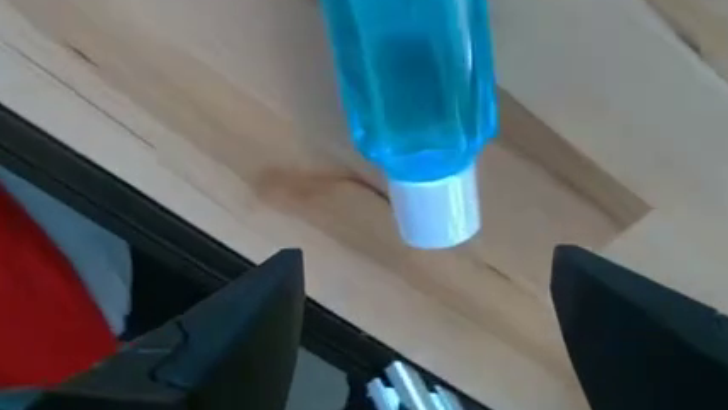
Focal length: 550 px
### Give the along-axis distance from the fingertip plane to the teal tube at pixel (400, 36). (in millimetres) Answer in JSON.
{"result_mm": 19}

